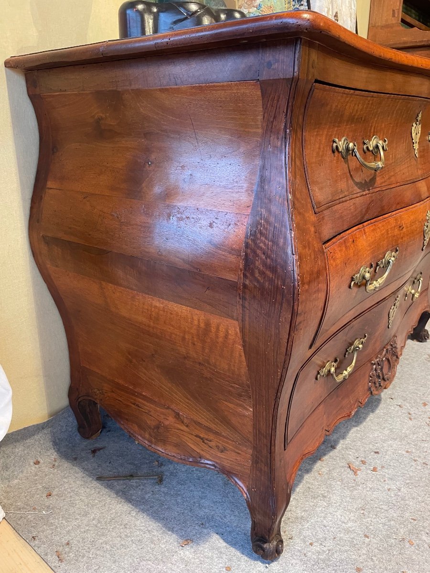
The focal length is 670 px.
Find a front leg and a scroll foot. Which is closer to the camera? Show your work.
Front leg: at (266, 525), depth ~ 142.9 cm
Scroll foot: at (87, 418), depth ~ 177.5 cm
Comparison: 142.9 < 177.5
Answer: front leg
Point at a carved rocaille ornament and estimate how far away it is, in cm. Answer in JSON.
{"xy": [384, 367], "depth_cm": 180.1}
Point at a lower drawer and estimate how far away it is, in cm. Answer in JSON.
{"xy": [349, 351], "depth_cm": 155.5}
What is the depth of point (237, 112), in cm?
120.1
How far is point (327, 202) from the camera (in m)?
1.277
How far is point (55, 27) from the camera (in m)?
1.576
